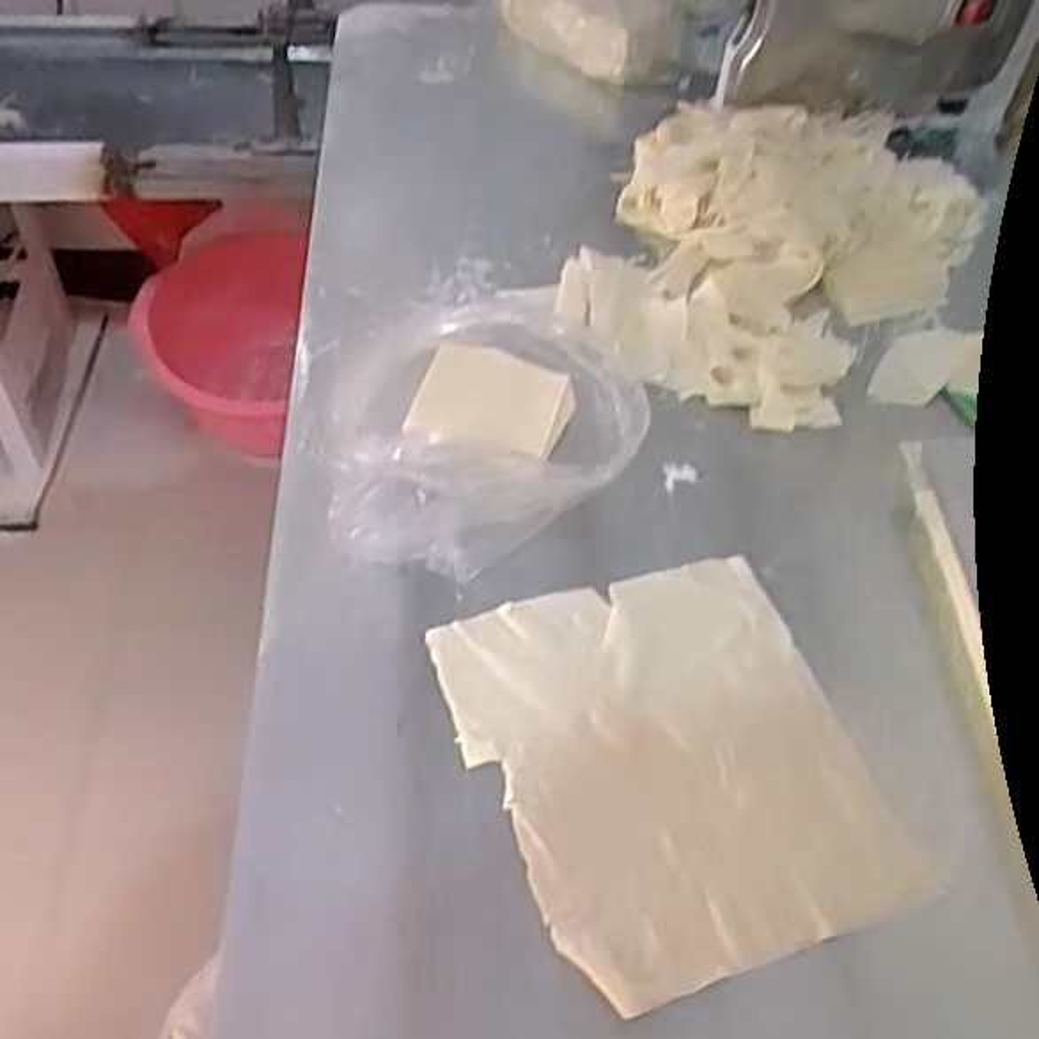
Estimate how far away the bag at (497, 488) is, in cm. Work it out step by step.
Opposite edges: (329, 434), (646, 434)
Actual size ≈ 19.2 cm
Size in pixels = 646 - 329 = 317 px
Focal length ≈ 1040 px
Depth = focal length * actual size / size in pixels = 1040 * 19.2 / 317 = 63.0 cm
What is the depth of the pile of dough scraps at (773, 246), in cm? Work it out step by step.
Opposite edges: (564, 263), (965, 260)
Actual size ≈ 31.0 cm
Size in pixels = sqrt((965 - 564)^2 + (263 - 260)^2) = 401 px
Depth = focal length * actual size / size in pixels = 1040 * 31.0 / 401 = 80.4 cm
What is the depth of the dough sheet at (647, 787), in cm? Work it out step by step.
Opposite edges: (578, 590), (763, 966)
Actual size ≈ 22.1 cm
Size in pixels = sqrt((763 - 578)^2 + (966 - 590)^2) = 419 px
Depth = focal length * actual size / size in pixels = 1040 * 22.1 / 419 = 54.9 cm
